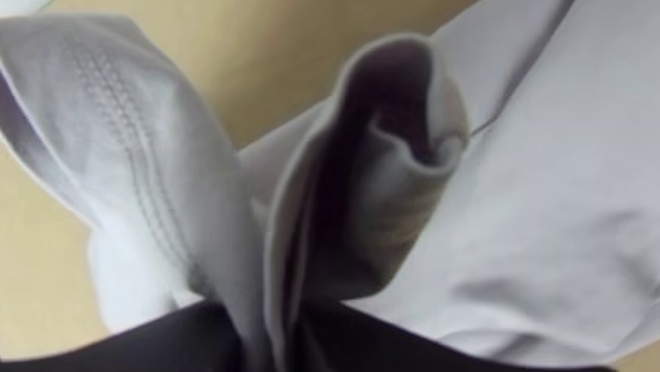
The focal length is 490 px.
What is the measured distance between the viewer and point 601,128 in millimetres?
207

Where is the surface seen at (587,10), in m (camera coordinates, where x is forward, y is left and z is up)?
(0.209, -0.131, 0.085)

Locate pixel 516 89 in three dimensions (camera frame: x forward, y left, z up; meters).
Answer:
(0.217, -0.089, 0.044)

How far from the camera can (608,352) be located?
19.7 cm

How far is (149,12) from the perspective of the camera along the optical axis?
0.956ft

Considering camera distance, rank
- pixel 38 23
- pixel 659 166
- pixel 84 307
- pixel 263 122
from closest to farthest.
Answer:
pixel 38 23 → pixel 659 166 → pixel 263 122 → pixel 84 307

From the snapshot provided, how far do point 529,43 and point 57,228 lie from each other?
319 millimetres

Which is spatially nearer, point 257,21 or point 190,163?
point 190,163

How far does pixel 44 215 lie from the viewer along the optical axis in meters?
0.31

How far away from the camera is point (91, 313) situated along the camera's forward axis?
0.963 feet

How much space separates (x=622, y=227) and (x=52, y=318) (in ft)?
1.19

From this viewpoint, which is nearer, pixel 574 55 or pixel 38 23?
pixel 38 23

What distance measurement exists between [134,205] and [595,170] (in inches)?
7.87

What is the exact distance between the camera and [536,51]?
21.6 cm

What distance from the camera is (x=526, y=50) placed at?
0.22 metres

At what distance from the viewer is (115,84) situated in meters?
0.09

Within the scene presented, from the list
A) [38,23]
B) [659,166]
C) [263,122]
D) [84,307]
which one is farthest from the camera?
[84,307]

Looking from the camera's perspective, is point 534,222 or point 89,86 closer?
point 89,86

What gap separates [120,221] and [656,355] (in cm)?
24.4

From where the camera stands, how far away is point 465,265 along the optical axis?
209 mm

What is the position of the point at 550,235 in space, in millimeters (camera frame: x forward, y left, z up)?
(210, -102, -23)

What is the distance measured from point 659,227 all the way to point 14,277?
0.42 m

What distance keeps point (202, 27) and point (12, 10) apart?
7.71 inches
